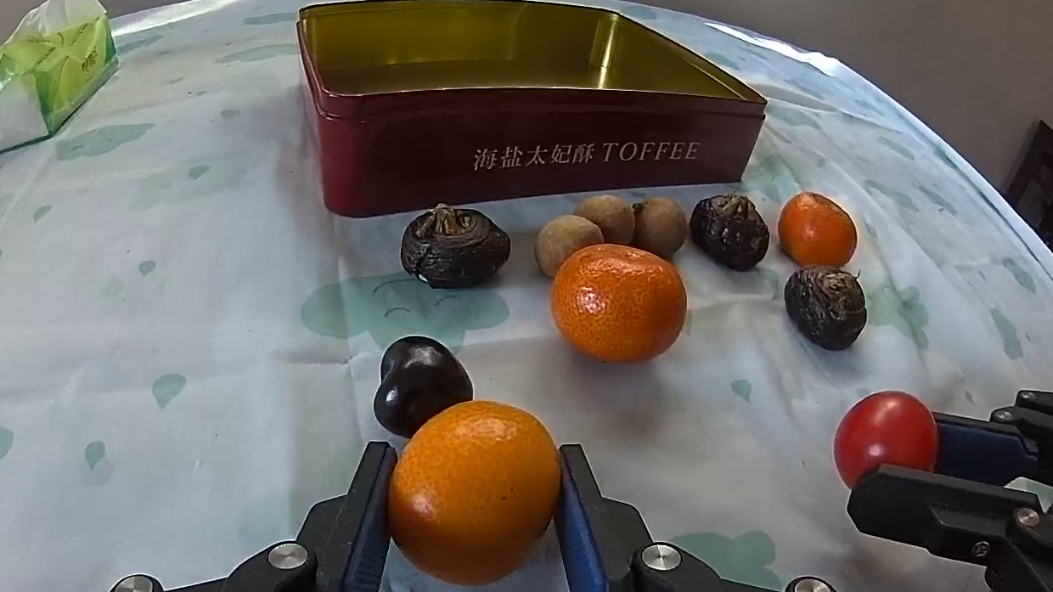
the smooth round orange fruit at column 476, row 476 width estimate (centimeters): 3.3
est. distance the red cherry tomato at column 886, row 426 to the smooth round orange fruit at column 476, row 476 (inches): 4.0
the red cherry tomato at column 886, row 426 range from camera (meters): 0.097
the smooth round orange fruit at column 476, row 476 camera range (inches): 3.8
